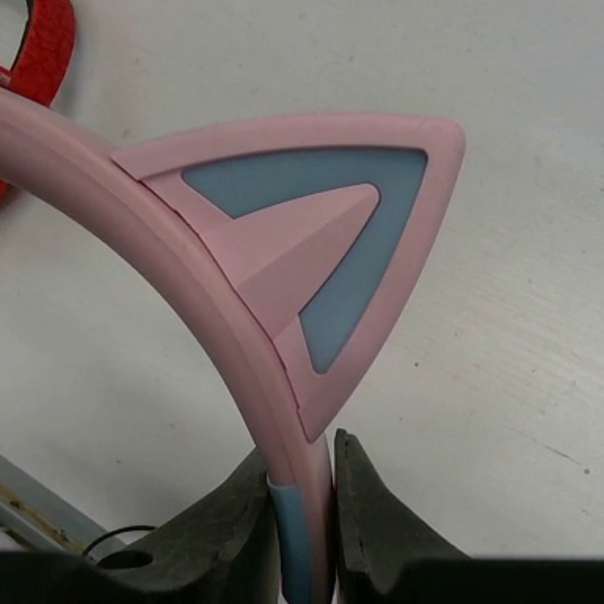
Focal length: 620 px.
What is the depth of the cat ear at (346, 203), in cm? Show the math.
Actual size ≈ 4.1 cm
Endpoints: (231, 284), (458, 127)
Size in pixels = √((458 − 231)² + (284 − 127)²) = 276 px
Depth = focal length × actual size / size in pixels = 620 × 4.1 / 276 = 9.2 cm
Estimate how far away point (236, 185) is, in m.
0.09
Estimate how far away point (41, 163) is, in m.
0.08
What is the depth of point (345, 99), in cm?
33.0
